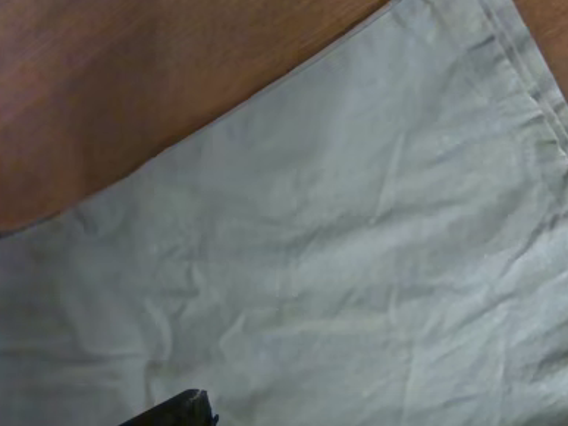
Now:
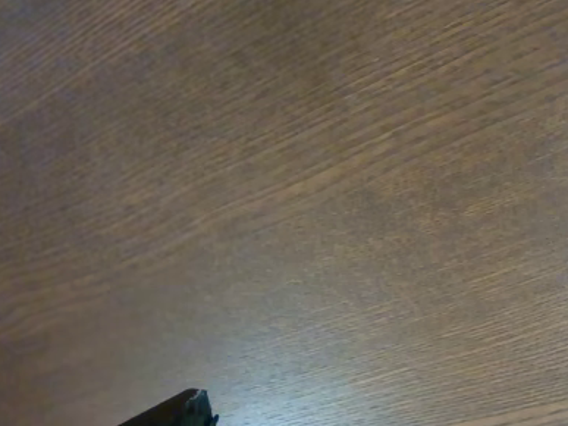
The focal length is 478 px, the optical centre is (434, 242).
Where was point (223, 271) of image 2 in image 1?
[276, 166]
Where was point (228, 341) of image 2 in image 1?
[278, 234]
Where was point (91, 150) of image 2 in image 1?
[169, 67]
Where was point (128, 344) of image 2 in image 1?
[189, 246]
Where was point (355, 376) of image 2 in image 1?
[392, 259]
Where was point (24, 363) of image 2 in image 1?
[98, 274]
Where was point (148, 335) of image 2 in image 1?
[208, 236]
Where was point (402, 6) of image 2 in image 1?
out of view
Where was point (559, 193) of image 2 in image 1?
out of view
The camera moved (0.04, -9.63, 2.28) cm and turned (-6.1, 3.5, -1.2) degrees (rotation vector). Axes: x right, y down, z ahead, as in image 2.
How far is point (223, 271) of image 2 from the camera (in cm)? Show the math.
Match in image 1: (276, 166)
Lens distortion: small
With the camera's turn undone = (276, 166) rotated by (6.1, -3.5, 1.2) degrees = (241, 107)
Disparity in y = 107 - 271 = -164 px
Pixels from centre = 107 - 242 = -135 px
Depth = (focal length * move down - pixels from centre * move ahead) / disparity = (478 * (-9.63) - (-135) * 2.28) / (-164) = (-4603.14 - (-307.8)) / (-164) = -4295.34 / (-164) = 26.2 cm
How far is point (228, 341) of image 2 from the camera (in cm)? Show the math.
Match in image 1: (278, 234)
Lens distortion: small
With the camera's turn undone = (278, 234) rotated by (6.1, -3.5, 1.2) degrees = (244, 178)
Disparity in y = 178 - 341 = -163 px
Pixels from centre = 178 - 242 = -64 px
Depth = (focal length * move down - pixels from centre * move ahead) / disparity = (478 * (-9.63) - (-64) * 2.28) / (-163) = (-4603.14 - (-145.92)) / (-163) = -4457.22 / (-163) = 27.3 cm
